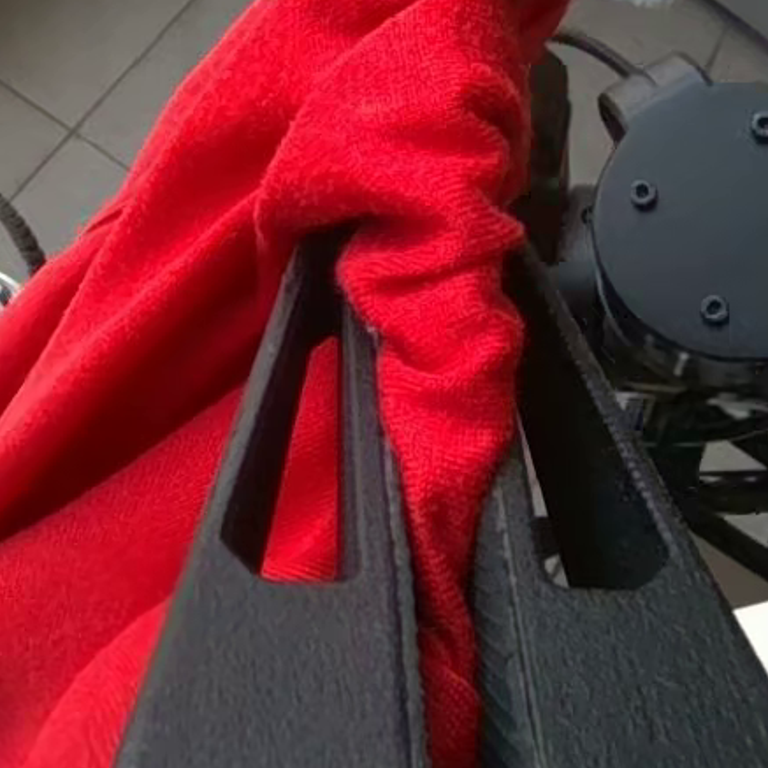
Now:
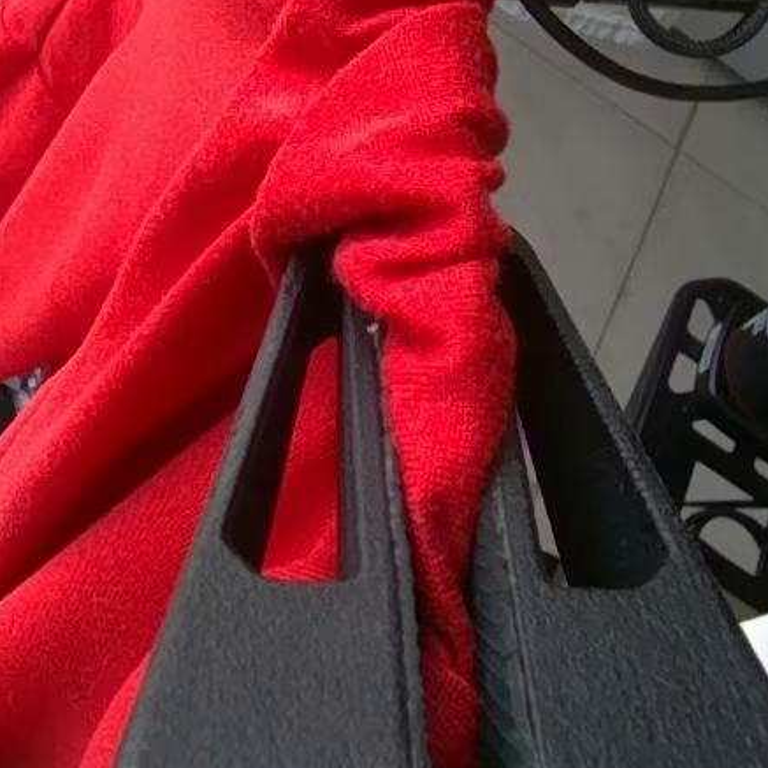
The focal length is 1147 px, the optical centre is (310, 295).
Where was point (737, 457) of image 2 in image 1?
[752, 427]
